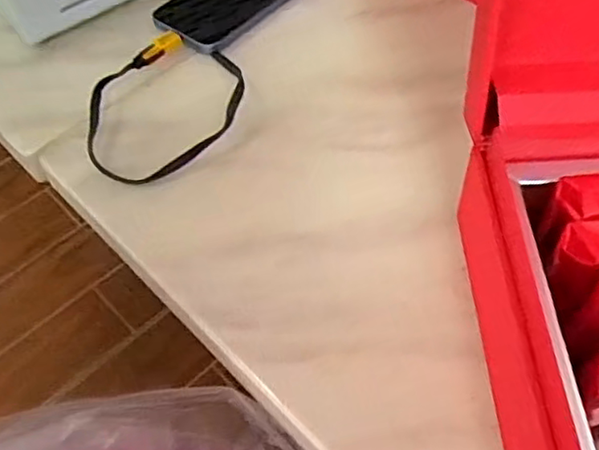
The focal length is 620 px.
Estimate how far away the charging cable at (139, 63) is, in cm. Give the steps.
Endpoints: (90, 161), (228, 59)
True size ≈ 12.3 cm
Size in pixels = √((228 − 90)² + (161 − 59)²) = 172 px
Distance from the camera = focal length × true size / size in pixels = 620 × 12.3 / 172 = 44.3 cm
